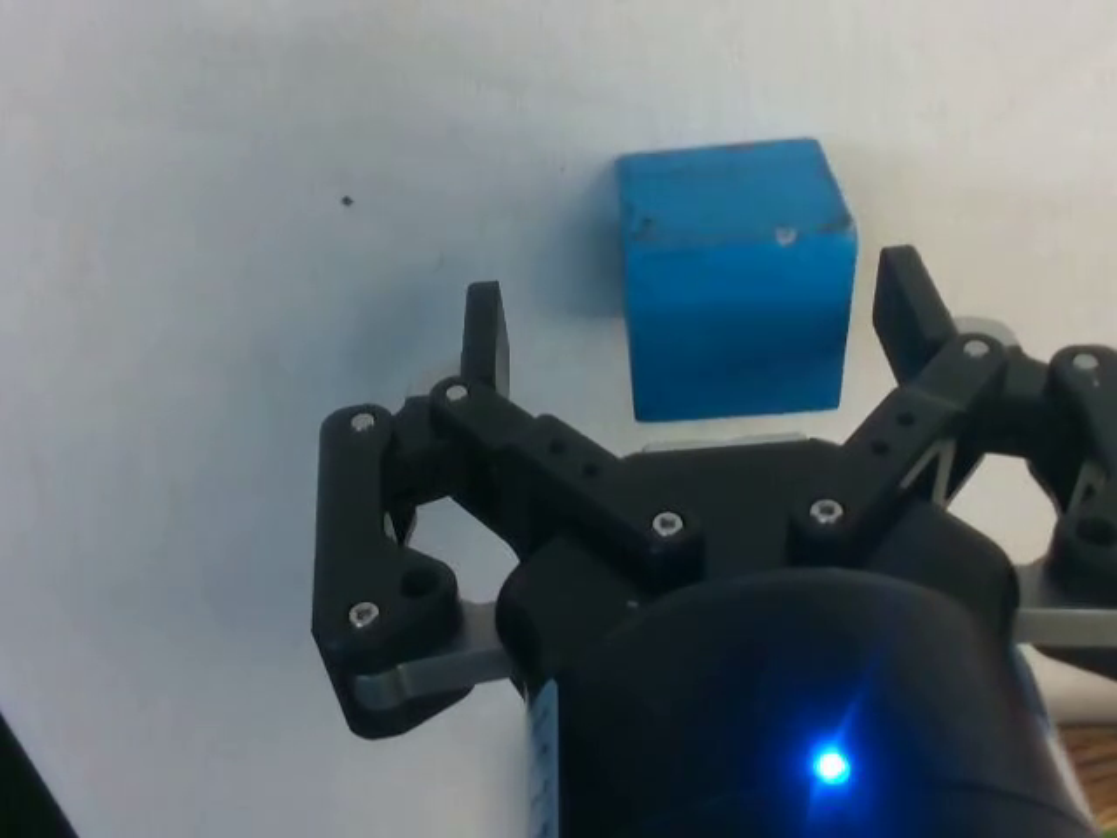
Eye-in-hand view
Q: I need the width of the blue cube.
A: 50 mm
Q: Find the depth of the blue cube.
A: 232 mm
